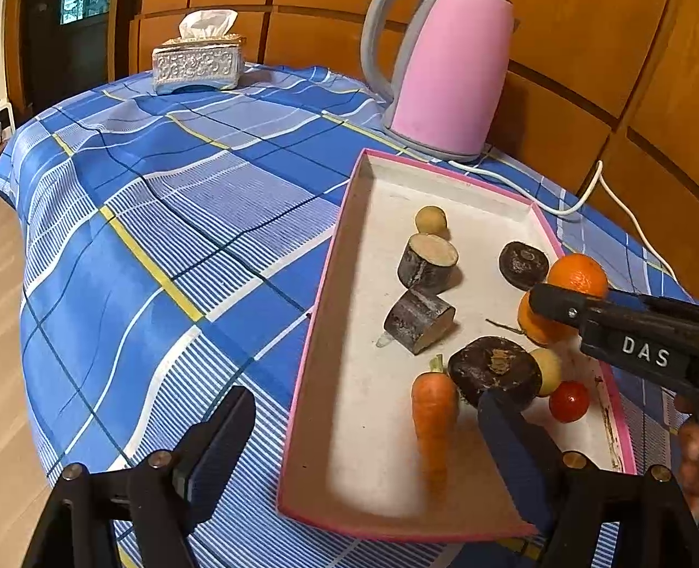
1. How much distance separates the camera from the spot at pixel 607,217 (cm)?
44.0 centimetres
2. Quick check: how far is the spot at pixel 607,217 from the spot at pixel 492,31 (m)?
0.363 metres
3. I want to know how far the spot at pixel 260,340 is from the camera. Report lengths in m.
0.173 metres
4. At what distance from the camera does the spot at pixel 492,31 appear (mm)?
282 millimetres
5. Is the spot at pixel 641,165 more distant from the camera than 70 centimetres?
no
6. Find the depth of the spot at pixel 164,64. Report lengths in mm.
441 millimetres
